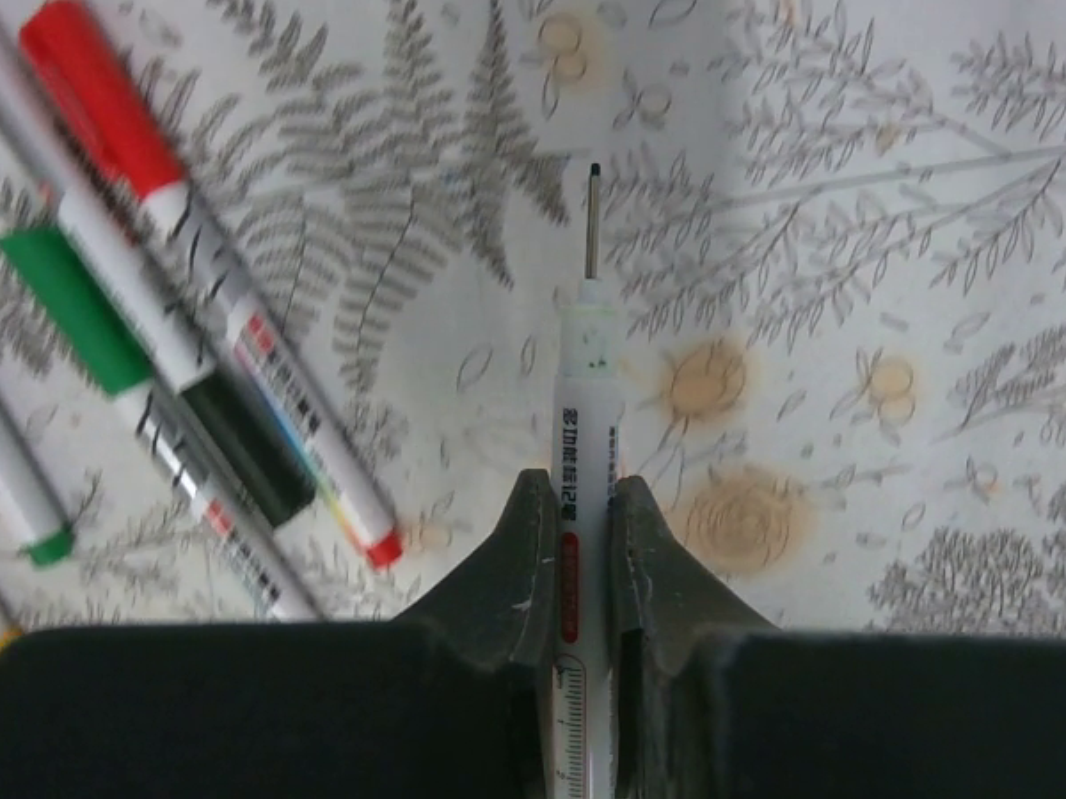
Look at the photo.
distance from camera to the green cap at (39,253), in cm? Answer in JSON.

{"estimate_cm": 16.8}

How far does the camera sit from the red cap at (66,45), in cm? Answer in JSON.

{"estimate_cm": 15.5}

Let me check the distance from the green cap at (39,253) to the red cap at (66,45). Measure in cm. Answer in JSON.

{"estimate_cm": 4.5}

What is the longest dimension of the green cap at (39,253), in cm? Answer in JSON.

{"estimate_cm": 4.0}

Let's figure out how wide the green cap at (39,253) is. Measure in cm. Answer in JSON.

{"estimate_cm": 1.2}

